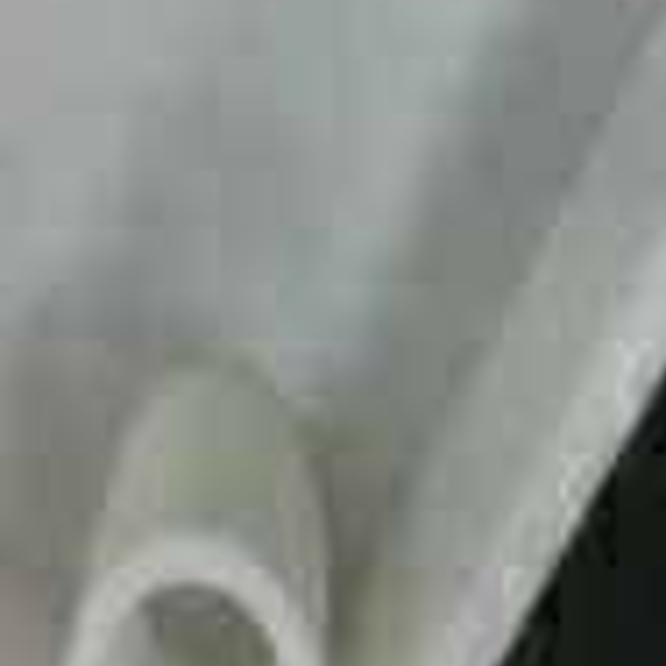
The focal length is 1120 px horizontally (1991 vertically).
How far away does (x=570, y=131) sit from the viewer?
14.8cm

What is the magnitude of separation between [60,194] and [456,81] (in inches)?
2.12

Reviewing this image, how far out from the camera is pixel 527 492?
5.04 inches

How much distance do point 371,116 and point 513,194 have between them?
20 mm

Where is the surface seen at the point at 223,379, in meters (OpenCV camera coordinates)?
(-0.015, 0.004, 0.154)

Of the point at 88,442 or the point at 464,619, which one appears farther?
the point at 88,442

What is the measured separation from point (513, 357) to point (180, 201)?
4.6 cm

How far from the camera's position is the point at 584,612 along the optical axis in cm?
16.7

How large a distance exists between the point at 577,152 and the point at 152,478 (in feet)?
0.20

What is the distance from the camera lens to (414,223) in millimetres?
151

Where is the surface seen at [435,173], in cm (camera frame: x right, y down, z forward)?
(1.4, -1.2, 14.9)

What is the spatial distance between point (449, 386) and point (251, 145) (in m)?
0.03

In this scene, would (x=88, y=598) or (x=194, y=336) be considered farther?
(x=194, y=336)

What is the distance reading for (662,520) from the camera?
163mm

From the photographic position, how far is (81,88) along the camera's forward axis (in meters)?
0.15

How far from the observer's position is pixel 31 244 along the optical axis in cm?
15.1

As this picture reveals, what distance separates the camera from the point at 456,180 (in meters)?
0.15

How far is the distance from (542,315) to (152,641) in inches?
2.45

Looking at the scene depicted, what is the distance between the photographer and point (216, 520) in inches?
5.12

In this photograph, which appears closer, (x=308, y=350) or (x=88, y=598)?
(x=88, y=598)

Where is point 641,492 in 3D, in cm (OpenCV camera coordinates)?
(4.4, 1.3, 16.2)
